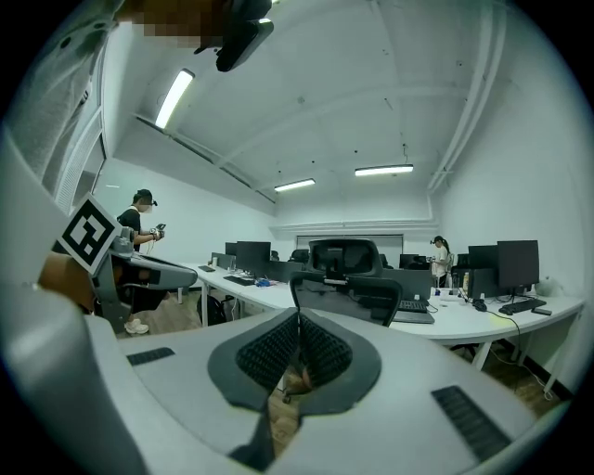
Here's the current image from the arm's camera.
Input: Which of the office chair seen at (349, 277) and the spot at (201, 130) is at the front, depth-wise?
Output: office chair seen at (349, 277)
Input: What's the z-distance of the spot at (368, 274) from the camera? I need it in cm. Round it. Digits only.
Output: 53
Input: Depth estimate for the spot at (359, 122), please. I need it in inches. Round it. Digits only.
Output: 81
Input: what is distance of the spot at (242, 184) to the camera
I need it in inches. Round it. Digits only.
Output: 172
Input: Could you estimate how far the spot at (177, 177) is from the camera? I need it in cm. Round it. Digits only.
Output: 266
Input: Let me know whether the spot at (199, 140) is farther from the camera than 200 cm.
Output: yes
